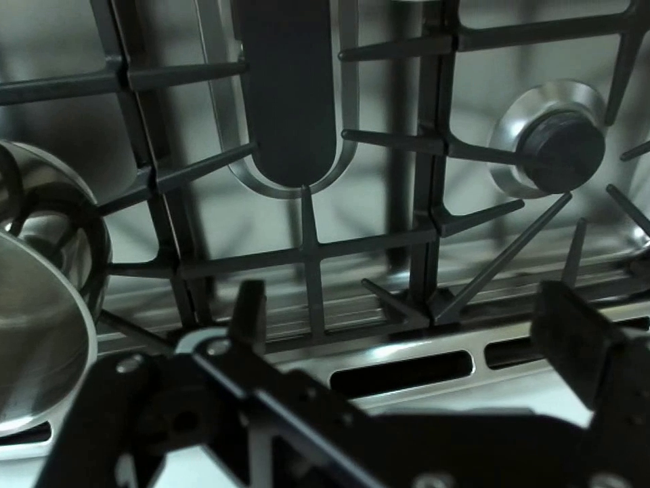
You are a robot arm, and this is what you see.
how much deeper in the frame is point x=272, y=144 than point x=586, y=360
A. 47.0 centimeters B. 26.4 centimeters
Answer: B
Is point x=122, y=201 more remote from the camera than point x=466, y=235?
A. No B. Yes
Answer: A
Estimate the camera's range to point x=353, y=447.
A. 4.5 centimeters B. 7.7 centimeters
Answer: B
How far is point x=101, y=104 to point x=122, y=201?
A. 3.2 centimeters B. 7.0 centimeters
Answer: B
